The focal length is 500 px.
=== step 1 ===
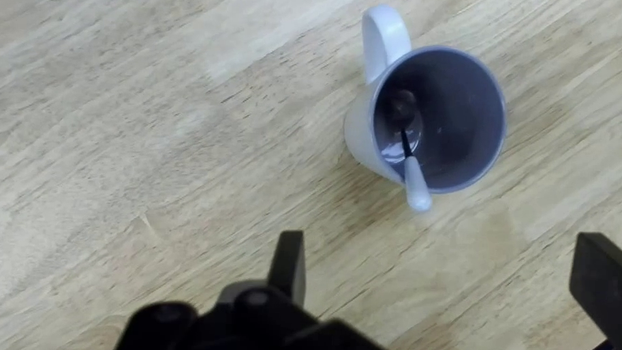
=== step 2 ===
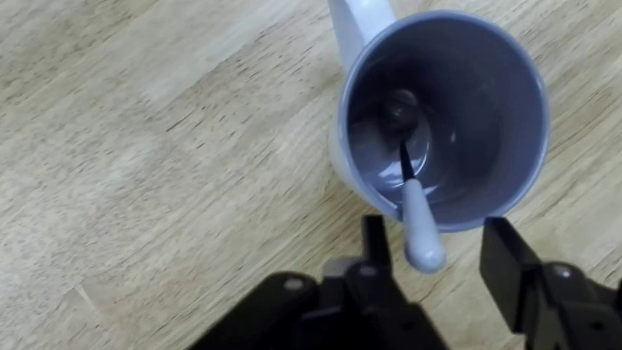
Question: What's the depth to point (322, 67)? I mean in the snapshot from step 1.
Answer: Approximately 40.2cm.

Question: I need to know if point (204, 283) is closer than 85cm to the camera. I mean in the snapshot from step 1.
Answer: Yep.

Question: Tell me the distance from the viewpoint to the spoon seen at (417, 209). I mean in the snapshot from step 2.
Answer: Approximately 17.5cm.

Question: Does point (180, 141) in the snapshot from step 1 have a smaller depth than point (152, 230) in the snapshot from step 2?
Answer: Nope.

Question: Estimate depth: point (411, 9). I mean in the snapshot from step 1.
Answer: Approximately 40.7cm.

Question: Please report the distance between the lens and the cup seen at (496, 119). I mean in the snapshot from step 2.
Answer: Approximately 22.4cm.

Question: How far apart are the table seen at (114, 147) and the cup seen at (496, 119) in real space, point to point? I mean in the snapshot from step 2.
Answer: Approximately 21.7cm.

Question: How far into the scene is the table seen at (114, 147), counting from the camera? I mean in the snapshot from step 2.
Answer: Approximately 30.7cm.

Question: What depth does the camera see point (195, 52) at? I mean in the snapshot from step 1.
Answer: Approximately 39.2cm.

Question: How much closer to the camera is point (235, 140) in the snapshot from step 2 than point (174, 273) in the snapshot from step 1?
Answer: 8.8cm.

